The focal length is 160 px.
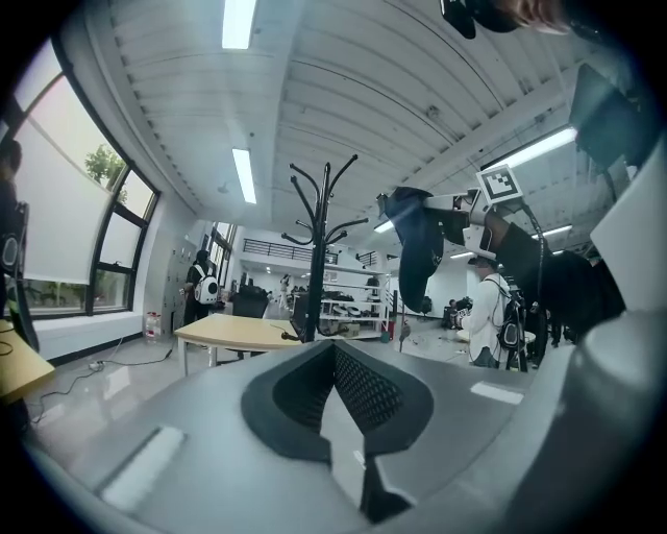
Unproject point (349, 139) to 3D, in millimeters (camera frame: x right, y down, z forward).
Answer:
(186, -1439, 1503)

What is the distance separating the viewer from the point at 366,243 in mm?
4401

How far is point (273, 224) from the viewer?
381.4cm

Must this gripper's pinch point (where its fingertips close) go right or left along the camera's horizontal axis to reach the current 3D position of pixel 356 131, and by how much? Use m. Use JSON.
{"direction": "right", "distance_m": 0.249}

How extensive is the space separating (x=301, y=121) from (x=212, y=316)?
91.53 inches

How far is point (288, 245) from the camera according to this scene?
5101 millimetres

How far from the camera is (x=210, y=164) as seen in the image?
1796mm

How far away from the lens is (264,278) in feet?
17.67

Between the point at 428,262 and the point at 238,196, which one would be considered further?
the point at 238,196

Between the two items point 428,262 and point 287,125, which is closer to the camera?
point 428,262

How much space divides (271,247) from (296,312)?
11.909ft

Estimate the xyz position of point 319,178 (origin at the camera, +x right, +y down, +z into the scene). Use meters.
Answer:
(-0.214, -1.331, 2.231)

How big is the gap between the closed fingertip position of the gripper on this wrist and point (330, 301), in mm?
3651

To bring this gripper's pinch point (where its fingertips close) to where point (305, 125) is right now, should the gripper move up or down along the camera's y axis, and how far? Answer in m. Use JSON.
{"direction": "up", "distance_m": 1.565}

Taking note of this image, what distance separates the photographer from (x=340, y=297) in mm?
3977

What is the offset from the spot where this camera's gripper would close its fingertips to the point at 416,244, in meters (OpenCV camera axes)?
(0.154, -0.094, 0.175)

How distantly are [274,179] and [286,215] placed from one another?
123.5cm

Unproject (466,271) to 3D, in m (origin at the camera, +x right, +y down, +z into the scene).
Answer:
(4.418, 0.215, 4.300)

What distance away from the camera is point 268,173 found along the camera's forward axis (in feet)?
6.25

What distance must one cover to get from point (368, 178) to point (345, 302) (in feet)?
9.01

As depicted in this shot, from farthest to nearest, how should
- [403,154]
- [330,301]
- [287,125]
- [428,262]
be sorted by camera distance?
1. [330,301]
2. [403,154]
3. [287,125]
4. [428,262]

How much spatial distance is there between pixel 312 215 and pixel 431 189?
2469 millimetres

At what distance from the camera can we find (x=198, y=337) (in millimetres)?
830

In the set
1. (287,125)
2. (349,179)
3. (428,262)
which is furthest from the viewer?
(349,179)

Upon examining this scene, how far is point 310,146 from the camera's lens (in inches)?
64.56

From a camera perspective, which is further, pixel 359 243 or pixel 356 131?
pixel 359 243

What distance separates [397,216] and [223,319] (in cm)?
185.7
